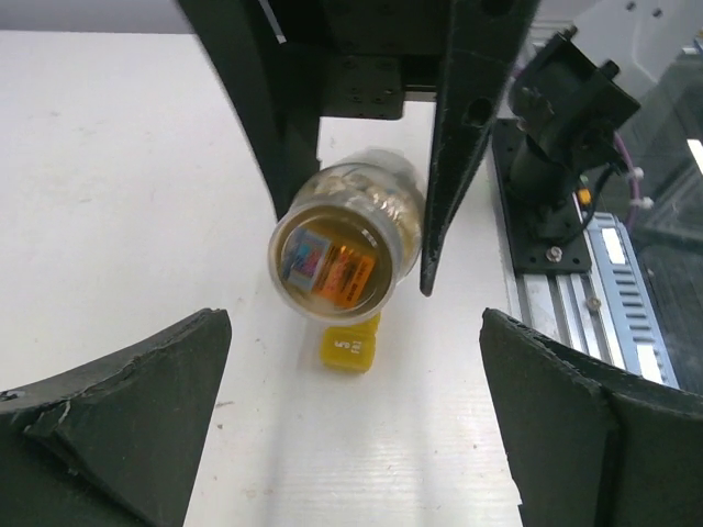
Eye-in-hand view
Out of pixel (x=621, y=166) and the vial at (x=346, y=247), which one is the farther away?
pixel (x=621, y=166)
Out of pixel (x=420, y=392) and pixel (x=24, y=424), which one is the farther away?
pixel (x=420, y=392)
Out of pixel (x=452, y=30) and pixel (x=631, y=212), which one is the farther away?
pixel (x=631, y=212)
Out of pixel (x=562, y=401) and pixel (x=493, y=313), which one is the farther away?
pixel (x=493, y=313)
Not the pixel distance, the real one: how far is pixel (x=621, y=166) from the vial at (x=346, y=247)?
30.1 cm
